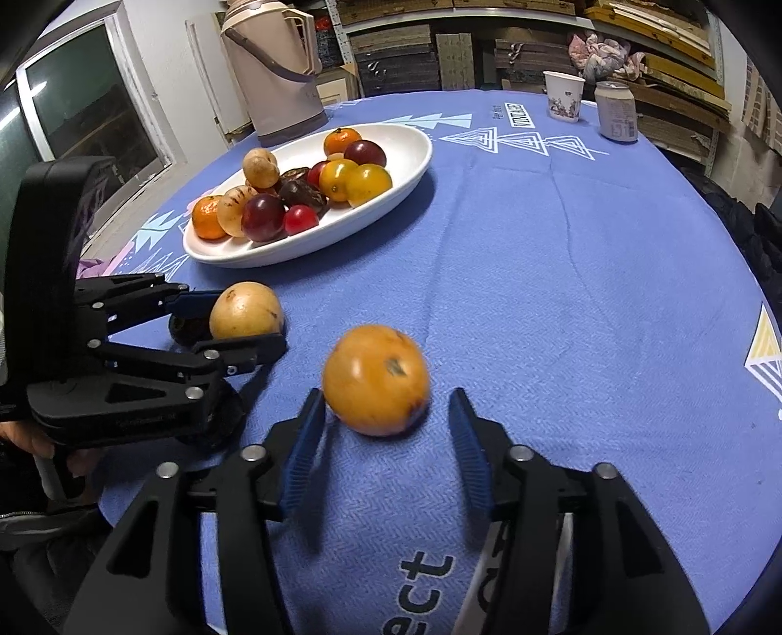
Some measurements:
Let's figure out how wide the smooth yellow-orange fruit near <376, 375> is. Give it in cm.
4.3

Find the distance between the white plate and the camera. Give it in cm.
27.0

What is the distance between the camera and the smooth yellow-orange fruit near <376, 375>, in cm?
10.7

